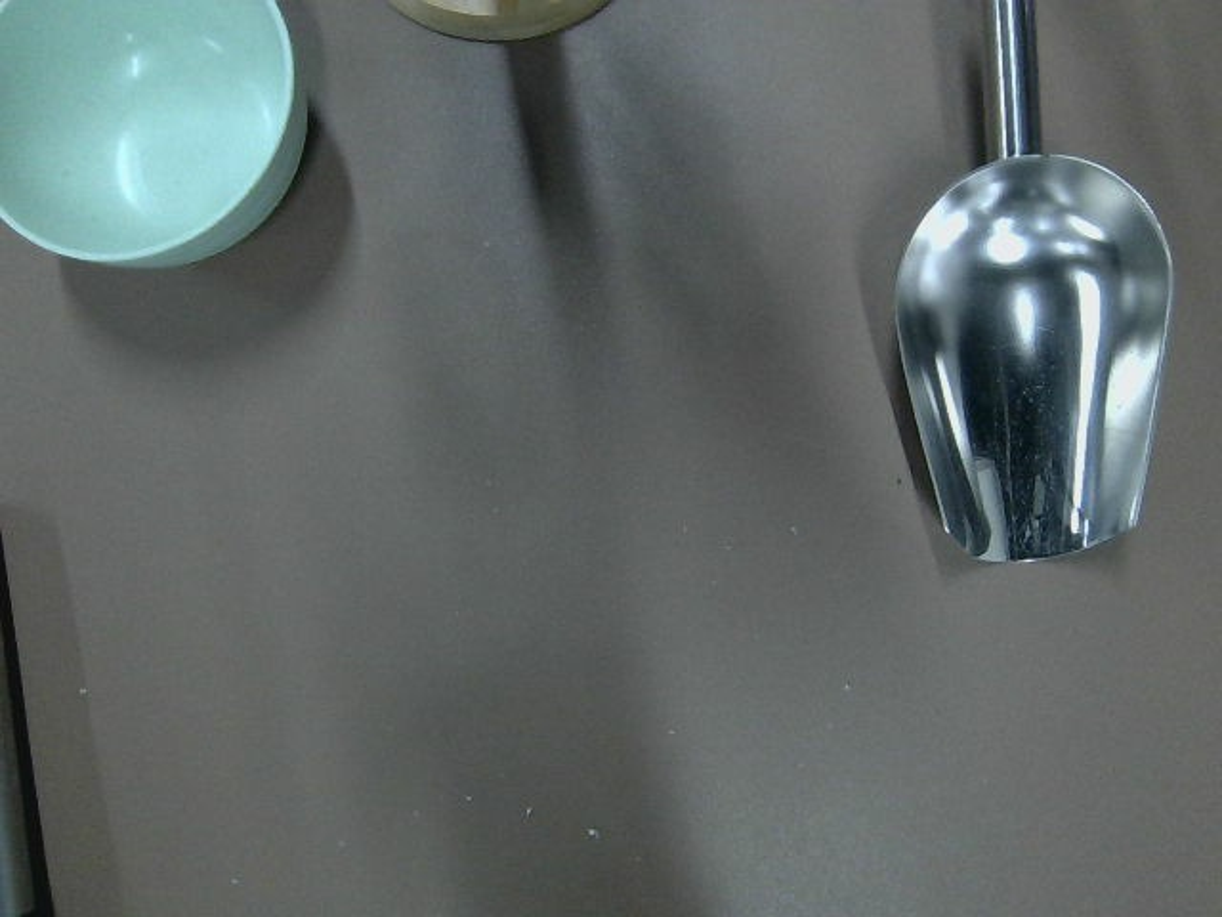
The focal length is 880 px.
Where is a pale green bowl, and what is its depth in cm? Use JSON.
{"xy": [155, 113], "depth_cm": 38.6}
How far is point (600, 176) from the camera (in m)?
0.373
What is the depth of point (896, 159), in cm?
36.2
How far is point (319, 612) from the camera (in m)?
0.365
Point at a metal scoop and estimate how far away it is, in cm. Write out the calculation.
Location: (1033, 291)
Edges: (1034, 67), (1034, 558)
Span in the image = 558 - 67 = 491 px
Real span ≈ 17.7 cm
Depth = focal length · real span / span in the image = 880 · 17.7 / 491 = 31.7 cm
